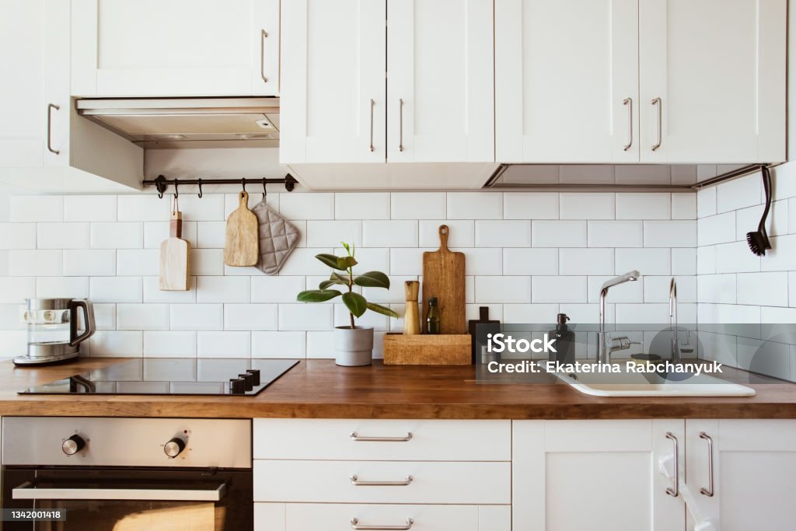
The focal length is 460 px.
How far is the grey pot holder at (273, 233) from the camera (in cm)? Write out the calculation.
Opposite edges: (265, 200), (272, 275)
Real span: about 30.1 cm
Span in the image = sqrt((272 - 265)^2 + (275 - 200)^2) = 75 px
Depth = focal length * real span / span in the image = 460 * 30.1 / 75 = 184.6 cm
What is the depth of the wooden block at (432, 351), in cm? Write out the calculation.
Opposite edges: (383, 349), (471, 350)
Real span: about 32.5 cm
Span in the image = sqrt((471 - 383)^2 + (350 - 349)^2) = 88 px
Depth = focal length * real span / span in the image = 460 * 32.5 / 88 = 169.9 cm
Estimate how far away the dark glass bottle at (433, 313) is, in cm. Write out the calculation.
Opposite edges: (433, 296), (433, 334)
Real span: about 14.5 cm
Span in the image = 334 - 296 = 38 px
Depth = focal length * real span / span in the image = 460 * 14.5 / 38 = 175.5 cm
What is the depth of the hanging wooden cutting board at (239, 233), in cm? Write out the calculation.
Opposite edges: (241, 191), (241, 267)
Real span: about 30.3 cm
Span in the image = 267 - 191 = 76 px
Depth = focal length * real span / span in the image = 460 * 30.3 / 76 = 183.4 cm
